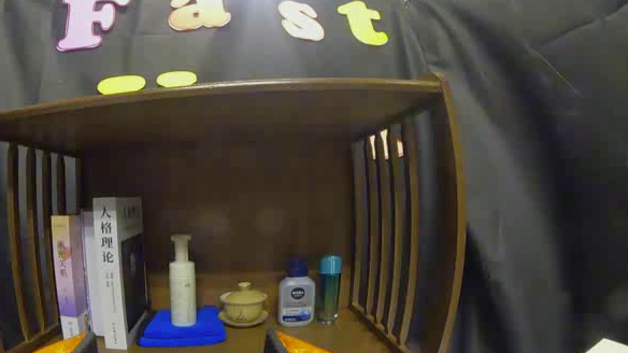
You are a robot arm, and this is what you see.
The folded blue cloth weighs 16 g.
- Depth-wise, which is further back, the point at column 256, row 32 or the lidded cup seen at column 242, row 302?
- The point at column 256, row 32.
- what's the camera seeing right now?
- A dark wooden shelf with slatted sides holds books, a few bottles, a blue cloth and a lidded cup, in front of black fabric with colored letters on it.
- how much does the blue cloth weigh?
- The blue cloth weighs 16 g.
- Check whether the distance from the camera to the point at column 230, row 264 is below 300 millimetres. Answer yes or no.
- No.
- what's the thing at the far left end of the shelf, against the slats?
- It's a small group of upright books.
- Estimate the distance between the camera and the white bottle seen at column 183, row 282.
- 494 millimetres.
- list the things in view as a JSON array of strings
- ["books", "white pump bottle", "folded blue cloth", "lidded cup", "white bottle with dark blue cap", "teal bottle", "wooden shelf", "colored letters", "black fabric backdrop", "gripper fingers"]
